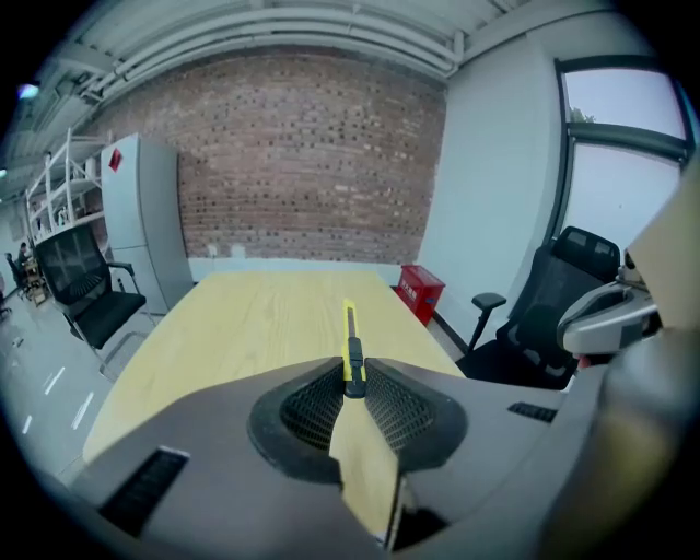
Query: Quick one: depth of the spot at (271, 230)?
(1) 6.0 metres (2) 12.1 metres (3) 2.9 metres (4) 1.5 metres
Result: 4
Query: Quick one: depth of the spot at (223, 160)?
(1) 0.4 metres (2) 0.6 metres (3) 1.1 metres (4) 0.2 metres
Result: 3
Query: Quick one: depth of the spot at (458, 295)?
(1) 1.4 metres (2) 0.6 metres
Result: 1
